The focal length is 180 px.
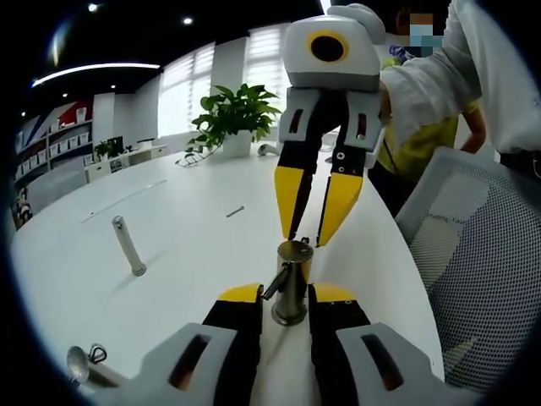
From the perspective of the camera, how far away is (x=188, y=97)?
2.545 metres

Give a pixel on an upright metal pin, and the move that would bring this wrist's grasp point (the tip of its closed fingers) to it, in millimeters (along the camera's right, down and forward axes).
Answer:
(292,263), offset (1, -27, -22)

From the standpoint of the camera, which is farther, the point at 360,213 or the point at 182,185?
the point at 182,185

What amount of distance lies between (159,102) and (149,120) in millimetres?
511

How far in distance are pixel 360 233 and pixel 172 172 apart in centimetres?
61.1

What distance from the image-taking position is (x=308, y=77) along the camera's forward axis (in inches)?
4.57

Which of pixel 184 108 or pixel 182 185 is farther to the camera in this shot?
pixel 184 108

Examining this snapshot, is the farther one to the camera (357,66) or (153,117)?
(153,117)

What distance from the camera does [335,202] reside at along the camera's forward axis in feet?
0.347

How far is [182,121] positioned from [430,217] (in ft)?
12.315

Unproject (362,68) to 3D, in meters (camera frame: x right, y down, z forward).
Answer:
(0.057, -0.100, 0.092)

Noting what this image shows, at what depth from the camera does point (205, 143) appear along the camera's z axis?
26.26 inches

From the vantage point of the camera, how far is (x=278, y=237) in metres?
0.217

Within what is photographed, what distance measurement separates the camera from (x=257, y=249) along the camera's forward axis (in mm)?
192

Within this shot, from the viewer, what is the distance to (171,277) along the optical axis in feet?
0.450

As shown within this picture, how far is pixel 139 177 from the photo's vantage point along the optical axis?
1.621ft

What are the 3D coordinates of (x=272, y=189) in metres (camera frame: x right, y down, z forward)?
(-0.024, -0.036, 0.384)

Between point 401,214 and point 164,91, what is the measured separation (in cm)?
446.8
